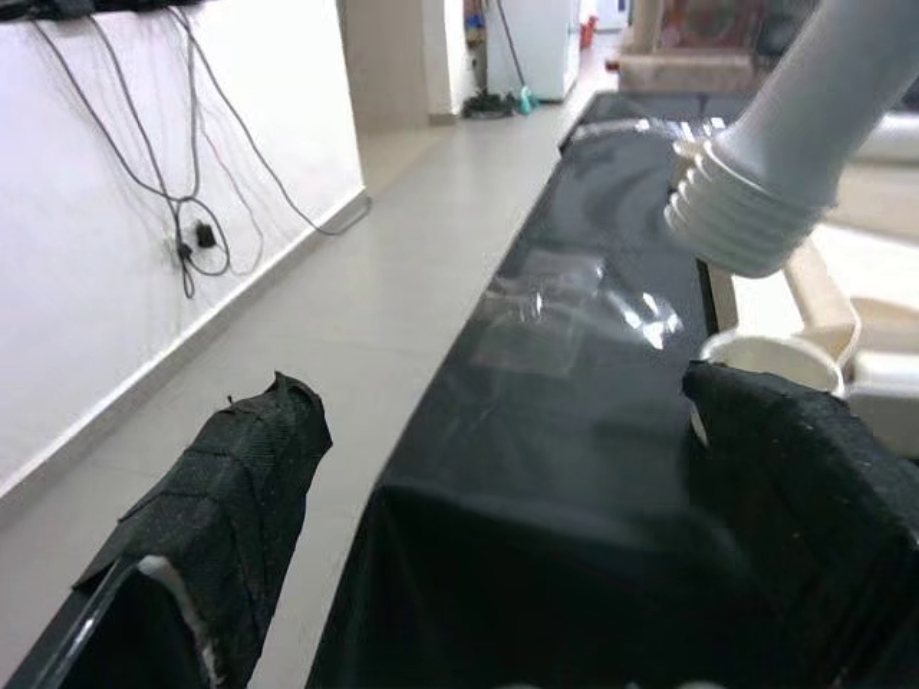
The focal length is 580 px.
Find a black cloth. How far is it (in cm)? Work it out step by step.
Pixel: (814, 501)
Edge pixels: (801, 386), (801, 648)
Size in the image = 648 - 386 = 262 px
Physical size ~ 3.3 cm
Depth = focal length * physical size / size in the image = 580 * 3.3 / 262 = 7.3 cm
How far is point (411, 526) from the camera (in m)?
0.24
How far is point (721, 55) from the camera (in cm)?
108.7
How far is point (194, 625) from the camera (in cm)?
6.3
